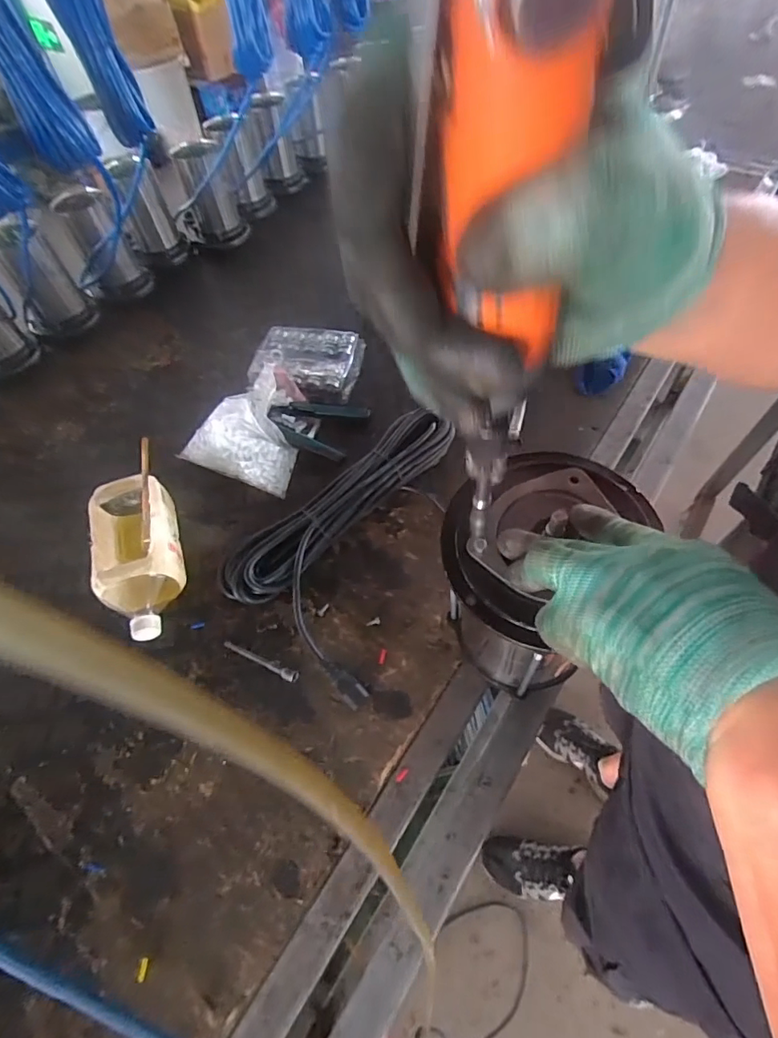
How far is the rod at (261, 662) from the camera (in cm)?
55.8
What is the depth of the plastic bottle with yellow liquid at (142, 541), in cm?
60.1
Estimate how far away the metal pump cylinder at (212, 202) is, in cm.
101.5
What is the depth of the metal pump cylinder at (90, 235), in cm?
90.5
